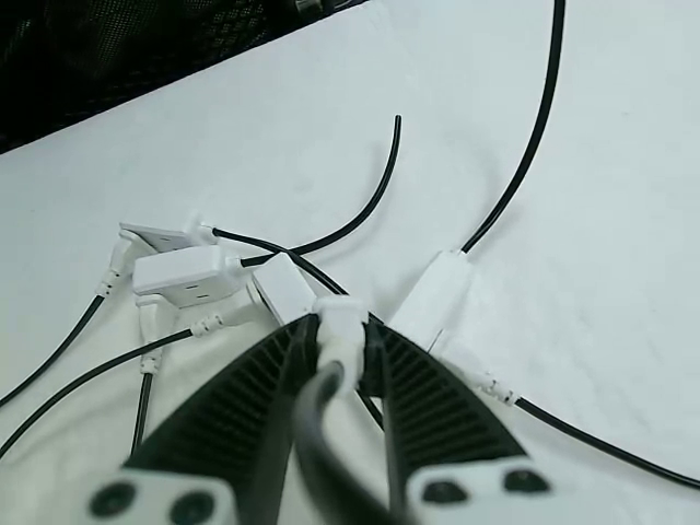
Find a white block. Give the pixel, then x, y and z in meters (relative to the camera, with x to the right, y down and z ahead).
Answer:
(282, 286), at (-0.027, 0.014, 0.222)

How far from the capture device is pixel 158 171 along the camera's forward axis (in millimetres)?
339

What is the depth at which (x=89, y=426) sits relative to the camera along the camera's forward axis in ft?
0.827

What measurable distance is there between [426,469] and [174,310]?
0.201 m

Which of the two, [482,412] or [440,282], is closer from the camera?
[482,412]

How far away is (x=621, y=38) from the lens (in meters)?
0.281

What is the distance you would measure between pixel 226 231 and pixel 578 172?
19.3 centimetres

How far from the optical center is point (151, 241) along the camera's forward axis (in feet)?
0.941

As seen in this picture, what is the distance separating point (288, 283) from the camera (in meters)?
0.222

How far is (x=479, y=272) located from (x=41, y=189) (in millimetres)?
321

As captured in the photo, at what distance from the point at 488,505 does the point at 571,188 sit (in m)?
0.207

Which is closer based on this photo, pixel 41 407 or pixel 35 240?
pixel 41 407

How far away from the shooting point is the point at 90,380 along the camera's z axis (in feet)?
0.873

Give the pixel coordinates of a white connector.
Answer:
[341,313]

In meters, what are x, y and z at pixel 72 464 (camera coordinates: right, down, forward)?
(-0.133, 0.103, 0.244)

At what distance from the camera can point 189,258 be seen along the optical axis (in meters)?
0.248

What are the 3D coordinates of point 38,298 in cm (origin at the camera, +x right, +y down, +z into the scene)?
(-19.0, 2.7, 31.0)

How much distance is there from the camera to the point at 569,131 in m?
0.260

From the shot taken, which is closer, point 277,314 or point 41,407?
point 277,314
